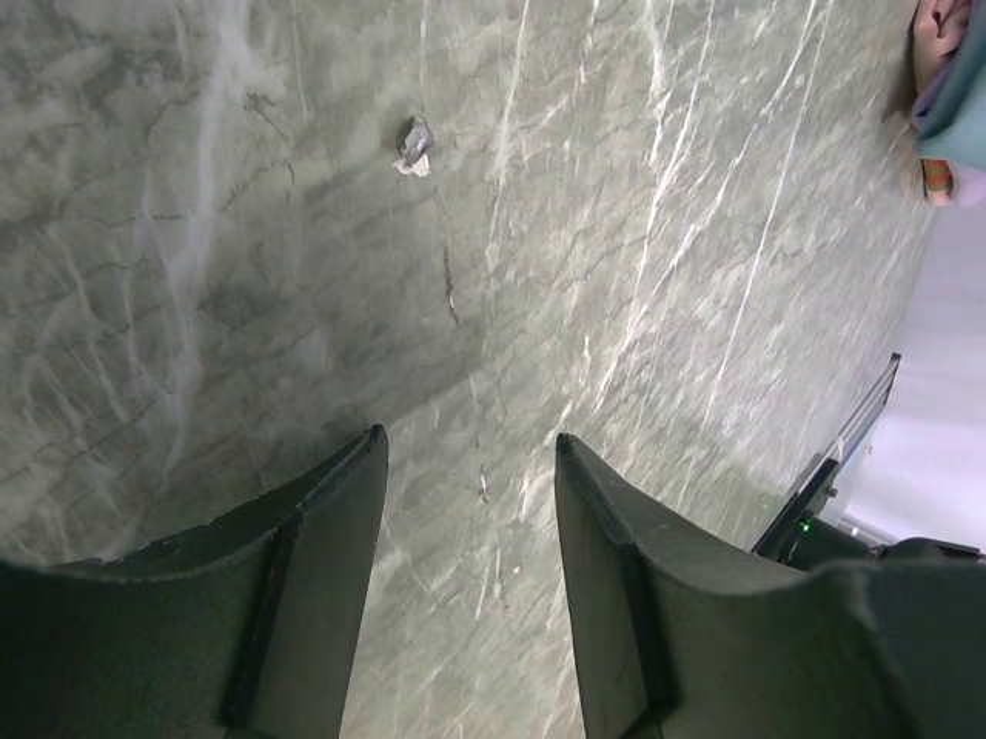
Compute the distance along the gripper's forward axis from the finger tips to the teal cloth at pixel (952, 134). I need it in centimetres. No need to be exact.
25 cm.
What's the sideways correction so the jaws line up with the teal cloth at pixel (952, 134) (centimetres)? No need to be exact.
Right by 27 cm.
